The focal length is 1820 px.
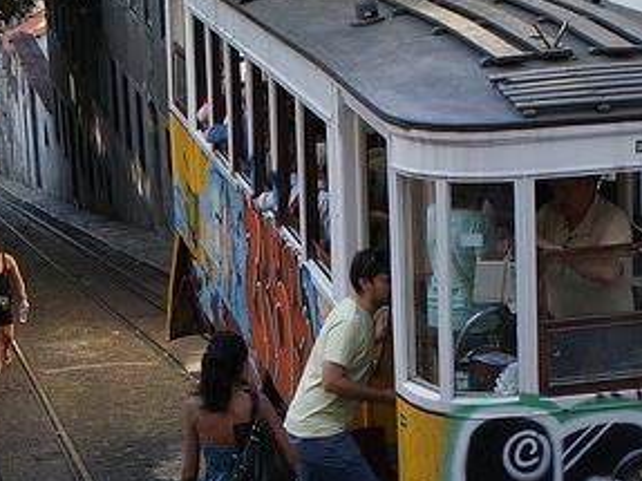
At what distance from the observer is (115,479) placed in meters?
12.0

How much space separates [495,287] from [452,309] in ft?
0.64

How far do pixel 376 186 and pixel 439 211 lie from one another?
56.7 inches

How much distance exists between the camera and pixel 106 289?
78.9ft

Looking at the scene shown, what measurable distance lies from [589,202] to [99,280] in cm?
1846

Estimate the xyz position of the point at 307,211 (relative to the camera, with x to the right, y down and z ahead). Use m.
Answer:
(-0.07, -0.15, 9.59)

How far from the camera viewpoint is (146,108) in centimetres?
3562

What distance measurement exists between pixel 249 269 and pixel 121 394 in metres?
3.58

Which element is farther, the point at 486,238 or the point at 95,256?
the point at 95,256

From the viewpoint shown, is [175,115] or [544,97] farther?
[175,115]

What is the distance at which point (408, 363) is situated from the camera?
7.66 meters

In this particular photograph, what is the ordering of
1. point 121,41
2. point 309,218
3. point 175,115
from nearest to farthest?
point 309,218 → point 175,115 → point 121,41

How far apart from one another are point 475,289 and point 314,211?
7.56 ft

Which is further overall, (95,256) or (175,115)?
(95,256)

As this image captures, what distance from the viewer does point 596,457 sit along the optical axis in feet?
24.2

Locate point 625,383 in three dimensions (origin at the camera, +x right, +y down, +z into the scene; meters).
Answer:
(1.23, 0.58, 7.37)

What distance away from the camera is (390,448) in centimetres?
898

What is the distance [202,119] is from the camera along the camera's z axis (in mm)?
13296

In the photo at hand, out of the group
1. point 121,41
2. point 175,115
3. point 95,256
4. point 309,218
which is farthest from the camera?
point 121,41

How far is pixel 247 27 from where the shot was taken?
1073 centimetres

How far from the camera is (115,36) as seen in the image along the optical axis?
3968cm

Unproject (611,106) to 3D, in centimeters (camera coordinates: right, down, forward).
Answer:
(114, -53, 719)

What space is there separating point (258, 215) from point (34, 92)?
48382mm
